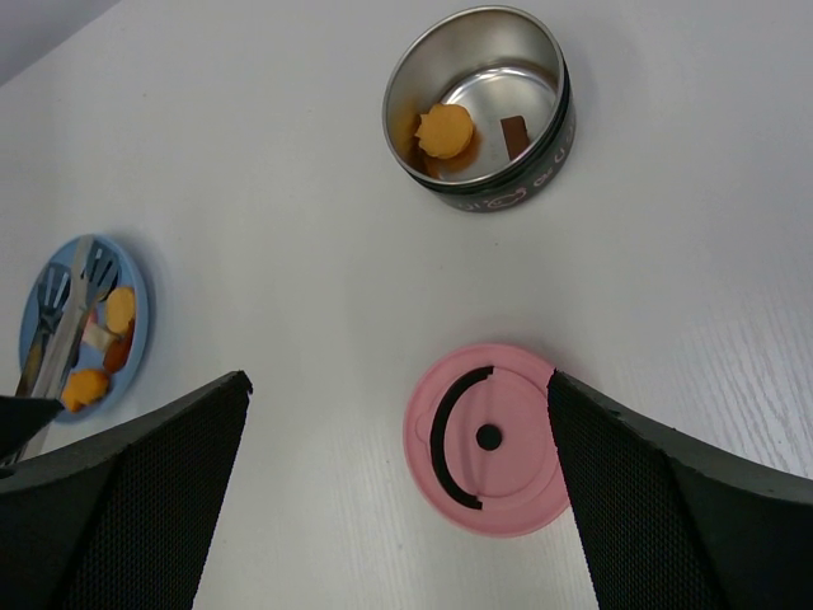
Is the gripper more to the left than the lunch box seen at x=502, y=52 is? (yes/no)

Yes.

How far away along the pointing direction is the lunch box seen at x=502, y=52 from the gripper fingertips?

Around 276 millimeters to go.

